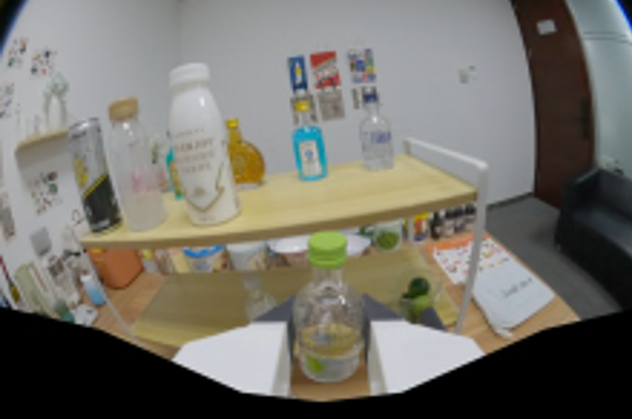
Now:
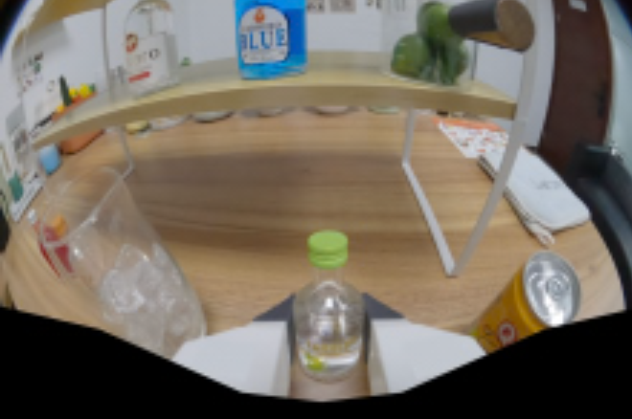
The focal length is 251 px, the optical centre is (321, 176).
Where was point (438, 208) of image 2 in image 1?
hidden
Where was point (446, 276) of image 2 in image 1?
hidden
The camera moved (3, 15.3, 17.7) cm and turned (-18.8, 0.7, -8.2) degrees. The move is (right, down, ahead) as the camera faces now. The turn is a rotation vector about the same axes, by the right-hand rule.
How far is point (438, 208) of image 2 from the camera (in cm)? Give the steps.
Match in image 1: hidden, so can't triangulate
Estimated depth: about 27.4 cm
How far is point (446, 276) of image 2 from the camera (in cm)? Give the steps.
Match in image 1: hidden, so can't triangulate
Estimated depth: about 19.3 cm
